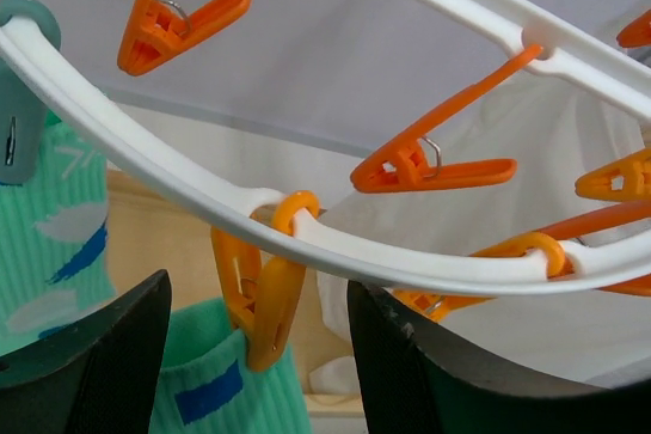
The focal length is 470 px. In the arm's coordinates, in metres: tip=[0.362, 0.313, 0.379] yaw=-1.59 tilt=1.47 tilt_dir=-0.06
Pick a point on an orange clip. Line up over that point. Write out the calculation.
Orange clip: pixel (158, 35)
Going straight down, the gripper lands at: (256, 276)
Gap right in the picture ≈ -0.045 m
Gap up in the picture ≈ 0.063 m
Picture right, in the arm's axes = (cos(yaw), sin(yaw)) = (cos(-1.59), sin(-1.59)) = (-0.019, -1.000)
Picture up, in the arm's axes = (-sin(yaw), cos(yaw)) = (1.000, -0.019)
Move = gap right * picture right + gap up * picture up = -0.045 * (-0.019, -1.000) + 0.063 * (1.000, -0.019) = (0.064, 0.044) m
Goal = tip + move = (0.362, 0.313) + (0.064, 0.044) = (0.426, 0.357) m
Length of the move = sqrt(0.064^2 + 0.044^2) = 0.078 m
Lined up to begin with (within 0.02 m)? 0.078 >= 0.02, so no
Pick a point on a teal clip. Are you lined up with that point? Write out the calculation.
Teal clip: pixel (14, 112)
Going straight down, the gripper lands at: (256, 276)
Gap right in the picture ≈ -0.080 m
Gap up in the picture ≈ 0.036 m
Picture right, in the arm's axes = (cos(yaw), sin(yaw)) = (cos(-1.59), sin(-1.59)) = (-0.019, -1.000)
Picture up, in the arm's axes = (-sin(yaw), cos(yaw)) = (1.000, -0.019)
Move = gap right * picture right + gap up * picture up = -0.080 * (-0.019, -1.000) + 0.036 * (1.000, -0.019) = (0.038, 0.079) m
Goal = tip + move = (0.362, 0.313) + (0.038, 0.079) = (0.400, 0.392) m
Length of the move = sqrt(0.038^2 + 0.079^2) = 0.088 m
Lined up (within 0.02 m)? 0.088 >= 0.02, so no
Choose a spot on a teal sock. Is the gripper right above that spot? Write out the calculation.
Teal sock: pixel (14, 251)
Going straight down, the gripper lands at: (256, 276)
Gap right in the picture ≈ -0.082 m
Gap up in the picture ≈ 0.032 m
Picture right, in the arm's axes = (cos(yaw), sin(yaw)) = (cos(-1.59), sin(-1.59)) = (-0.019, -1.000)
Picture up, in the arm's axes = (-sin(yaw), cos(yaw)) = (1.000, -0.019)
Move = gap right * picture right + gap up * picture up = -0.082 * (-0.019, -1.000) + 0.032 * (1.000, -0.019) = (0.034, 0.081) m
Goal = tip + move = (0.362, 0.313) + (0.034, 0.081) = (0.396, 0.394) m
Length of the move = sqrt(0.034^2 + 0.081^2) = 0.088 m
Lined up (within 0.02 m)? 0.088 >= 0.02, so no
